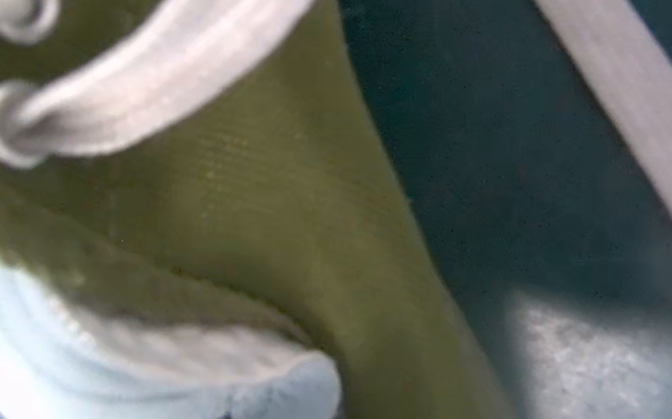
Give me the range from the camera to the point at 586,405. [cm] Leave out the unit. 13.6
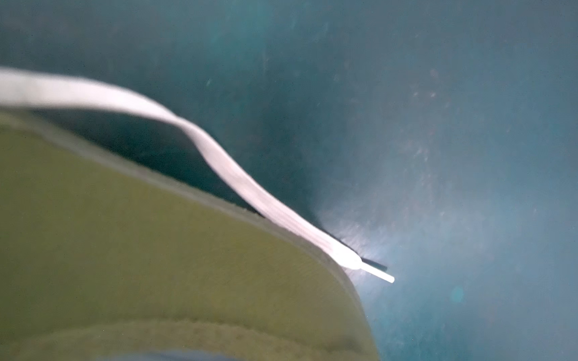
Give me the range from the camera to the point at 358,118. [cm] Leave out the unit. 11.9
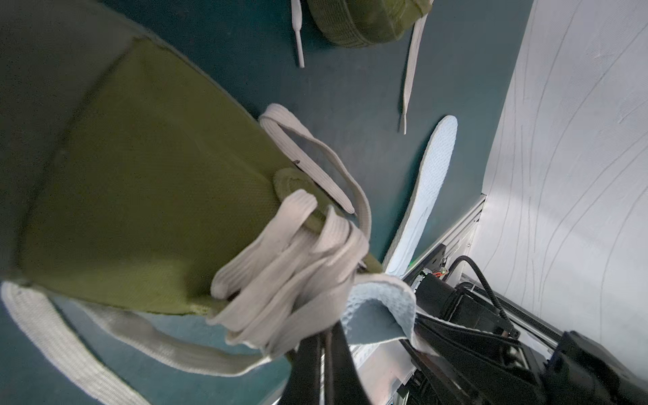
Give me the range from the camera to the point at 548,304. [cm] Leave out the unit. 56.1
